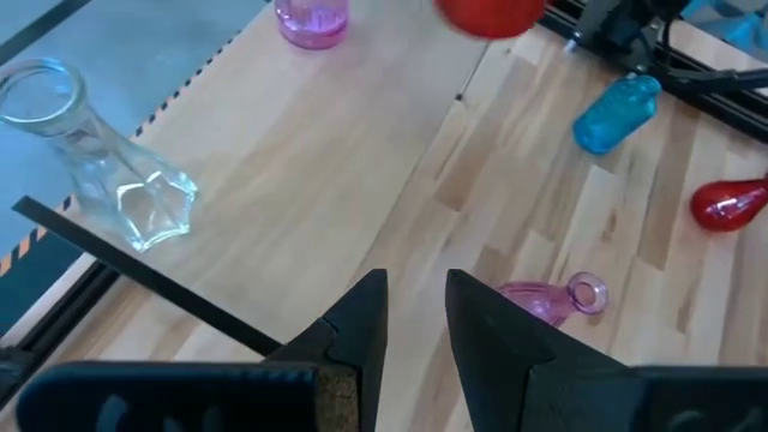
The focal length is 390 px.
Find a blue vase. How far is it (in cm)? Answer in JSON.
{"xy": [622, 109], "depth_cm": 48.5}
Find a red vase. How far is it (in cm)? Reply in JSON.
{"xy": [726, 202], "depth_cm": 49.2}
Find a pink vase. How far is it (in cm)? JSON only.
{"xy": [550, 301], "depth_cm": 34.4}
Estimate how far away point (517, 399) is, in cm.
6.5
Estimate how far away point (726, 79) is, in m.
0.566
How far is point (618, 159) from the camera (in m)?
0.552
